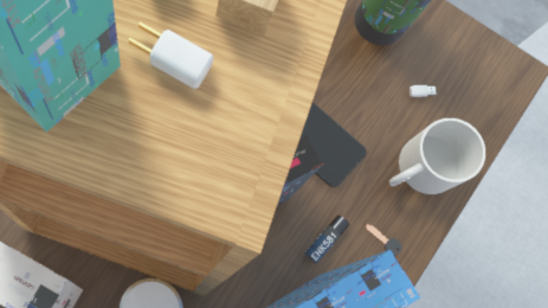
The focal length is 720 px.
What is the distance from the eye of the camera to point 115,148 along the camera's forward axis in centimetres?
45.4

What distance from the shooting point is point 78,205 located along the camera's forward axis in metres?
0.68

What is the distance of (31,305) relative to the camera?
729mm

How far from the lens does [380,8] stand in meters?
0.98

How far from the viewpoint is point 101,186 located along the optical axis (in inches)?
17.57

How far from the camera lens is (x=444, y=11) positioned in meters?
1.10

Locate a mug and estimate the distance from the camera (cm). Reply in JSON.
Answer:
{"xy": [443, 154], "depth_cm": 104.1}

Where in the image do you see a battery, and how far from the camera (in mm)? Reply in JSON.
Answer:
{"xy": [327, 239], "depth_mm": 967}
